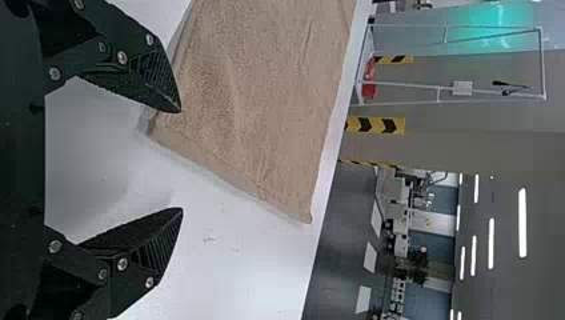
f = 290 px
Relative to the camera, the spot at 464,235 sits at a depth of 1103.8 cm.
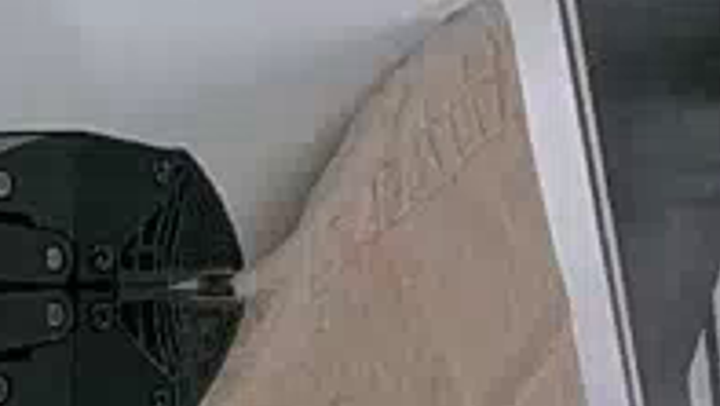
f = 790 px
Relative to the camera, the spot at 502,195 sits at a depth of 49.5 cm.
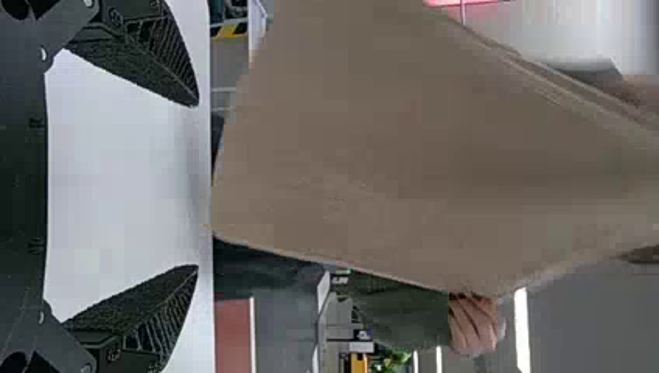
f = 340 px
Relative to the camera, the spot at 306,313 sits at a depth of 516.1 cm.
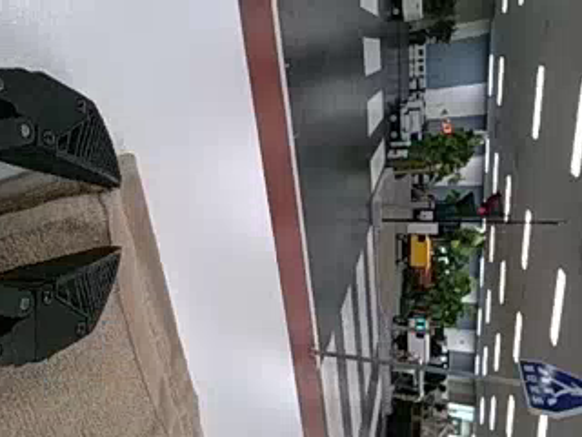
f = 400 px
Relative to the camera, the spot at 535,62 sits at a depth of 775.0 cm.
